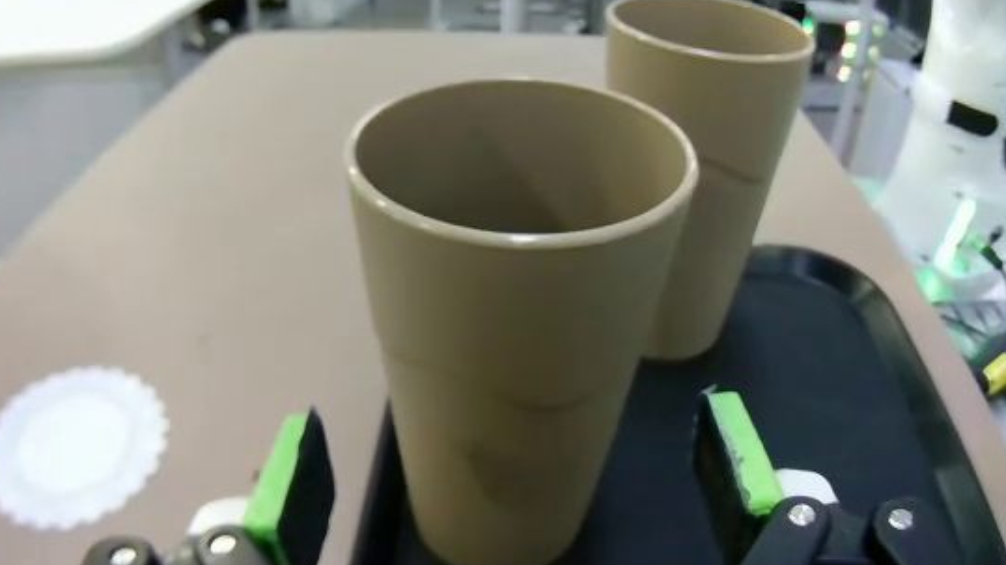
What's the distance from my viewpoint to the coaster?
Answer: Roughly 267 mm.
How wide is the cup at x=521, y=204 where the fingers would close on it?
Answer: Roughly 70 mm.
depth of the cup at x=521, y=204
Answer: Roughly 217 mm.
